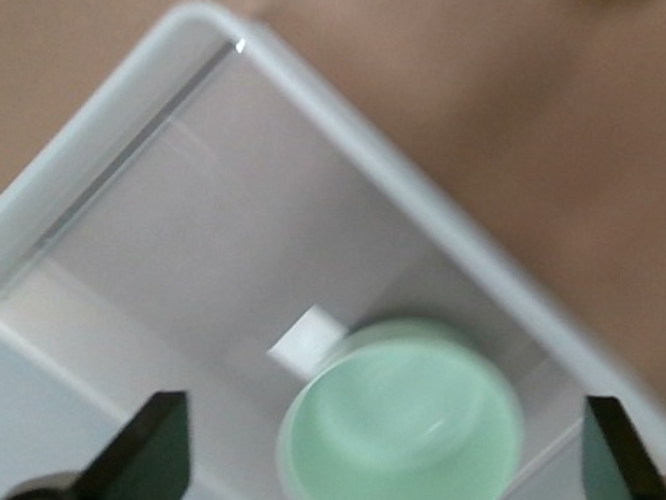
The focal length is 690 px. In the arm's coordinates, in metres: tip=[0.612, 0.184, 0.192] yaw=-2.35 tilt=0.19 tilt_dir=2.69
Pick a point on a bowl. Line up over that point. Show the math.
Bowl: at (400, 435)
Where the gripper would land: (388, 170)
Error right in the image ≈ 0.002 m
Error up in the image ≈ -0.160 m
Image right, in the arm's axes = (cos(yaw), sin(yaw)) = (cos(-2.35), sin(-2.35)) = (-0.703, -0.711)
Image up, in the arm's axes = (-sin(yaw), cos(yaw)) = (0.711, -0.703)
Move = error right × image right + error up × image up = 0.002 × (-0.703, -0.711) + (-0.160) × (0.711, -0.703) = (-0.115, 0.111) m
Target = tip + move = (0.612, 0.184) + (-0.115, 0.111) = (0.497, 0.295) m
Length of the move = √((-0.115)² + 0.111²) = 0.160 m
Lined up before moving (within 0.02 m)? 0.160 ≥ 0.02, so no
